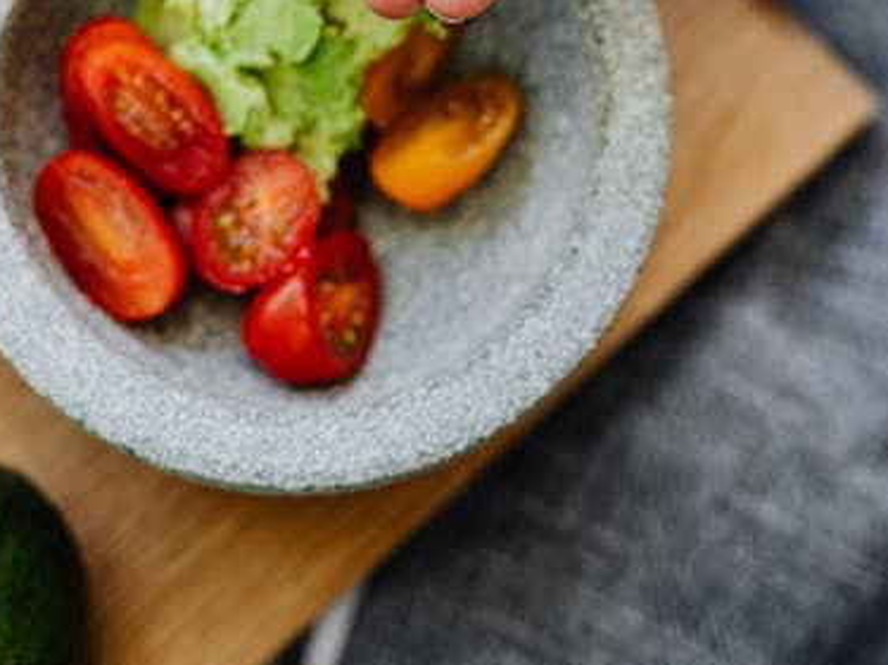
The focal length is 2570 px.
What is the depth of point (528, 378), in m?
0.517
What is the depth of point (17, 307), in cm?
51.6
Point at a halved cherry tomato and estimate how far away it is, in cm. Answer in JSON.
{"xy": [110, 236], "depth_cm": 54.9}
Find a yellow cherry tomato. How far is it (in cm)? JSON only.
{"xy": [445, 141], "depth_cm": 55.7}
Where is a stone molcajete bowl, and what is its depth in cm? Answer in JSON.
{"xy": [442, 267], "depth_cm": 57.0}
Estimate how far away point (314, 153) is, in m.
0.561
